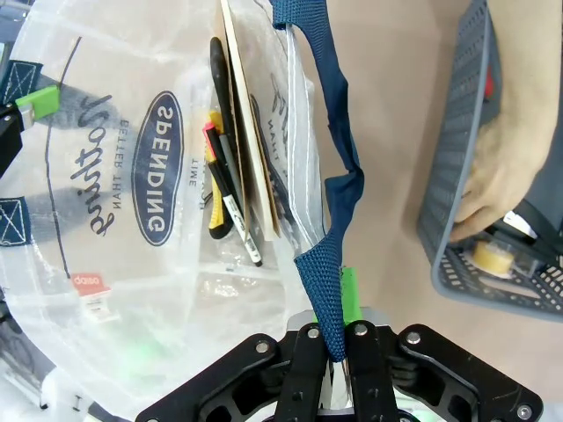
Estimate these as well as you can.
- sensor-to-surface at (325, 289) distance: 10.6 centimetres
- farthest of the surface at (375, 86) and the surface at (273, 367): The surface at (375, 86)
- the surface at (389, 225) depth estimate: 34.4 centimetres
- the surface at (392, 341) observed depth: 9.9 centimetres
